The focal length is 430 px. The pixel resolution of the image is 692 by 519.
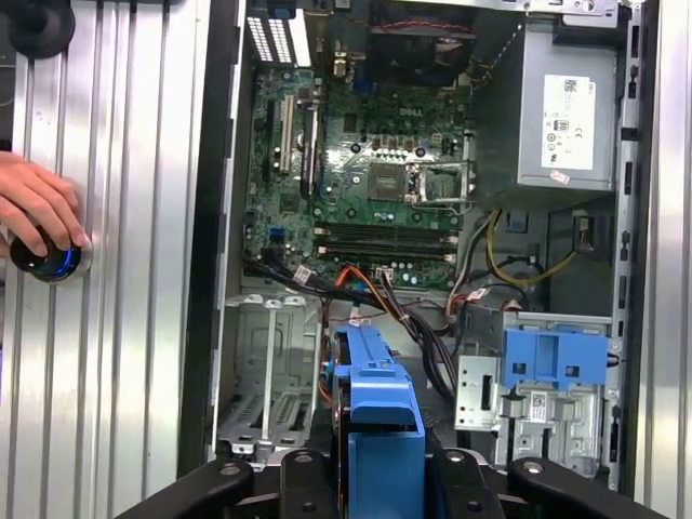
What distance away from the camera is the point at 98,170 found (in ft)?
1.672

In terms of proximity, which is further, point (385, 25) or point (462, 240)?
point (462, 240)

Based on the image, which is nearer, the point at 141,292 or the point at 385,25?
the point at 385,25

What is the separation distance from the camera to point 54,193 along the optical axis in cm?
46.2

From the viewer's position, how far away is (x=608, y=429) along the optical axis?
338mm

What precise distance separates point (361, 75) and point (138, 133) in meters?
0.273

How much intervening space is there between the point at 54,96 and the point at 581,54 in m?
0.570

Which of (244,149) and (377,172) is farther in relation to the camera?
(377,172)

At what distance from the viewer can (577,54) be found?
1.159ft

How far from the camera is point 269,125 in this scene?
0.483 metres

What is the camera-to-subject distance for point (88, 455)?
503 mm

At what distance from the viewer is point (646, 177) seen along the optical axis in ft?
1.105

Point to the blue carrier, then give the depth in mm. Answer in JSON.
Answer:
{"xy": [377, 399], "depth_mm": 123}

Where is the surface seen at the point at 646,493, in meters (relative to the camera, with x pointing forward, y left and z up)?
(0.510, -0.363, -0.275)

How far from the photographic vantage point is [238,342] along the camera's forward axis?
0.499 m

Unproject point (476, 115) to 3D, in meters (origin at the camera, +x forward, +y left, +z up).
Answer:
(0.482, -0.150, 0.168)

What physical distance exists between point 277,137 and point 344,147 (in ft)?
0.252

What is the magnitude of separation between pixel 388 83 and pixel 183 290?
1.090 ft
